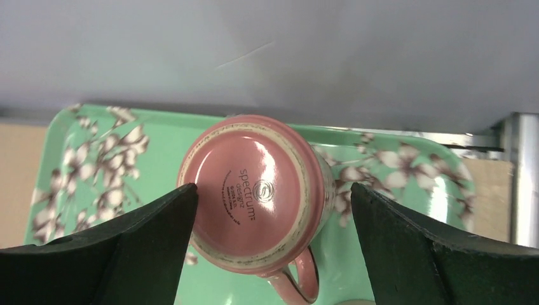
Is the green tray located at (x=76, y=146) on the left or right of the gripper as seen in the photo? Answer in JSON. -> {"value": "left"}
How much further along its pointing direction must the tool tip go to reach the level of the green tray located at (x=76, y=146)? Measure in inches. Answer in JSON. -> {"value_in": 6.1}
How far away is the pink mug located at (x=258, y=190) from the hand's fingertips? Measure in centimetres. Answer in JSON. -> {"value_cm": 1.6}
